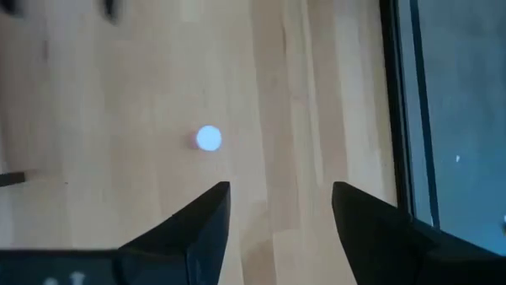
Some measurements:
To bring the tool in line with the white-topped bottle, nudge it left.
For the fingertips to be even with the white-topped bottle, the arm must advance 17.3 cm.
